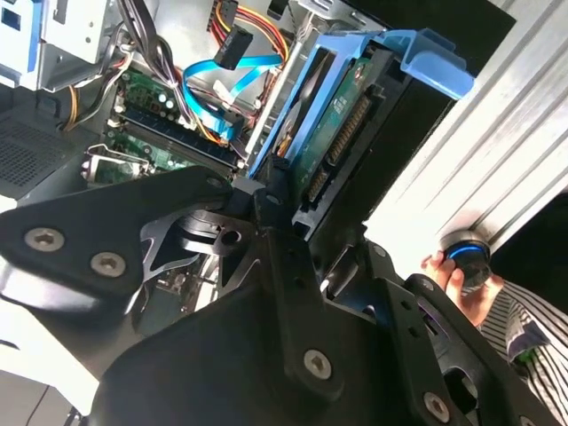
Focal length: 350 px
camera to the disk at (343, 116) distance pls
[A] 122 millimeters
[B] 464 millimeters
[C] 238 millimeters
[A] 122 millimeters
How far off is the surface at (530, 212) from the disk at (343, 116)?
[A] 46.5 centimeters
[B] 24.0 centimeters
[A] 46.5 centimeters
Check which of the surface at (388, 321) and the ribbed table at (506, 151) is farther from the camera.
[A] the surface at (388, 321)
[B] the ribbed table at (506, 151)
[B] the ribbed table at (506, 151)
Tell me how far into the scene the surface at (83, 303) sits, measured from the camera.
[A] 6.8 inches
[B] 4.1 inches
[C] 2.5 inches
[C] 2.5 inches
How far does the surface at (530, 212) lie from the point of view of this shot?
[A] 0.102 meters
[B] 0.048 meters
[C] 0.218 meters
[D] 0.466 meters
[D] 0.466 meters
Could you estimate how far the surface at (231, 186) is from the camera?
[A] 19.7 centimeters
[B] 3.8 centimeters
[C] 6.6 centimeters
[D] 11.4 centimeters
[D] 11.4 centimeters
